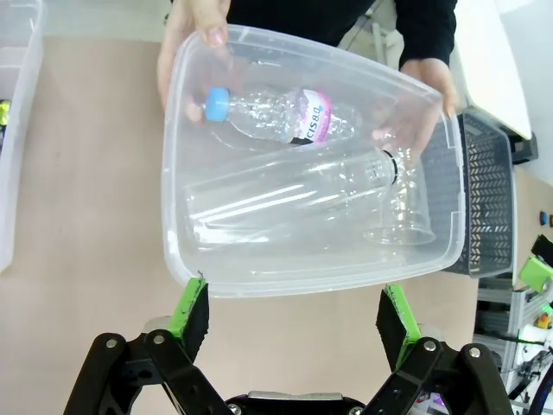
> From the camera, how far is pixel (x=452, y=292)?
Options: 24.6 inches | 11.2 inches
24.6 inches
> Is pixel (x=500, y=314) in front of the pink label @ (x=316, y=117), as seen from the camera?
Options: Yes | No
No
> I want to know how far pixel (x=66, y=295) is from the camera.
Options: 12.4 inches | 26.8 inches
12.4 inches
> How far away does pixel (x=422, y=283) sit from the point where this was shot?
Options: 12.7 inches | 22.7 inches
22.7 inches
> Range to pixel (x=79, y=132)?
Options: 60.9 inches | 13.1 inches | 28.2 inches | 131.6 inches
13.1 inches
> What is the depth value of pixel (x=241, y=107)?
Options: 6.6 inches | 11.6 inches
11.6 inches
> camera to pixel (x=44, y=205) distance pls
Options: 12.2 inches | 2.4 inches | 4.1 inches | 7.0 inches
12.2 inches
